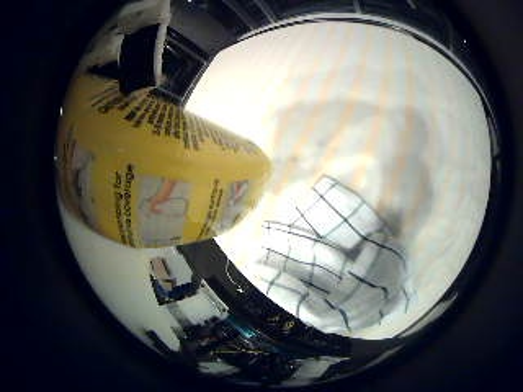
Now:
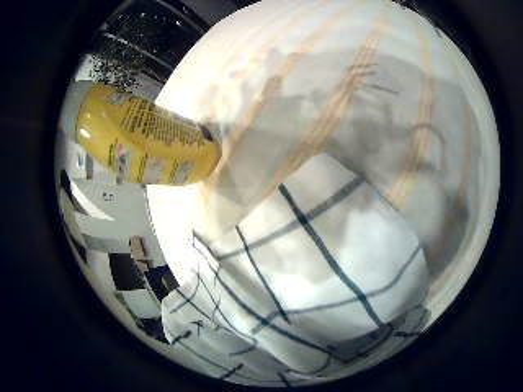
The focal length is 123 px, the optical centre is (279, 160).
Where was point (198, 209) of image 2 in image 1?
[270, 208]
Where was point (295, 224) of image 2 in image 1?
[320, 199]
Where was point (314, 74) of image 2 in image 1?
[319, 140]
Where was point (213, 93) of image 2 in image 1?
[262, 145]
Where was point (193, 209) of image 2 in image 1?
[266, 209]
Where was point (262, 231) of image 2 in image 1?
[309, 205]
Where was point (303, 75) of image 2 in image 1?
[314, 141]
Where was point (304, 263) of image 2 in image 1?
[325, 211]
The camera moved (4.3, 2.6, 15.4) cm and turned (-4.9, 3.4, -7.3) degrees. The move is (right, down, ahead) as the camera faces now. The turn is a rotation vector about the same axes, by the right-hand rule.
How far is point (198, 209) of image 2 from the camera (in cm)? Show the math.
Same point in image 1: (270, 208)
Lens distortion: too large to triangulate
Depth ≈ 11.6 cm
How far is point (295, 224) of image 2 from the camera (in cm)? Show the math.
Same point in image 1: (320, 199)
Lens distortion: small
Without the rotation = (320, 199) rotated by (4.9, -3.4, 7.3) degrees = (307, 191)
Shift in y = 191 - 224 = -33 px
Pixels from centre = 191 - 160 = 31 px
Depth = (focal length × move down - pixels from centre × move ahead) / shift = (123 × 2.6 - 31 × 15.4) / (-33) = (319.8 - 477.4) / (-33) = -157.6 / (-33) = 4.8 cm
